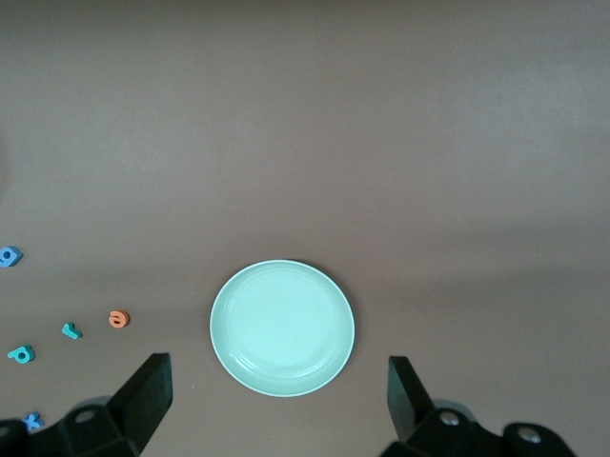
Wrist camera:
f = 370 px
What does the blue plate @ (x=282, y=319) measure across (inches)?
About 7.8 inches, judging by the image.
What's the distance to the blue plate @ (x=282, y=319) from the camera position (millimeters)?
Depth: 521 millimeters.
